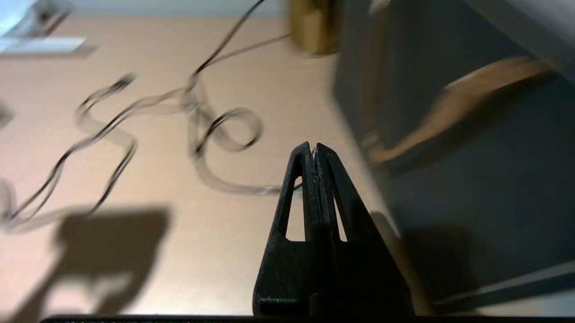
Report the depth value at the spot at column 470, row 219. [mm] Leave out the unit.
212
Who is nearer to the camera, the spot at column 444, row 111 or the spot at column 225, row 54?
spot at column 444, row 111
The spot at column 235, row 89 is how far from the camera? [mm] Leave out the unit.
461
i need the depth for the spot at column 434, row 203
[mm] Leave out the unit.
253
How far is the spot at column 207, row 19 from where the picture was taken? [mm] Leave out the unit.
562
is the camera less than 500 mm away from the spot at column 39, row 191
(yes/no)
Yes
